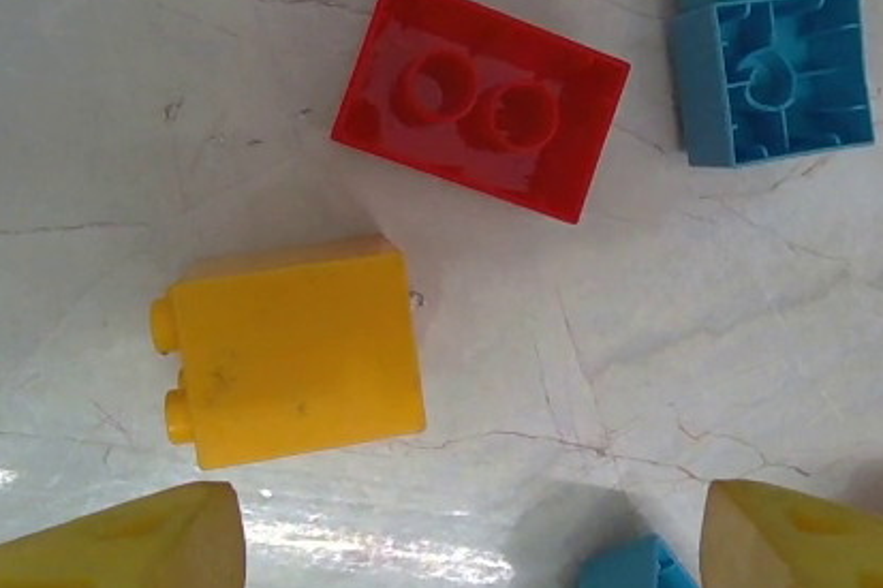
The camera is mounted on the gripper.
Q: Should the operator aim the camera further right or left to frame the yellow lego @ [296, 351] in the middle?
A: left
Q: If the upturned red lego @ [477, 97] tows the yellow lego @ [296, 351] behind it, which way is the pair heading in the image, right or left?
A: right
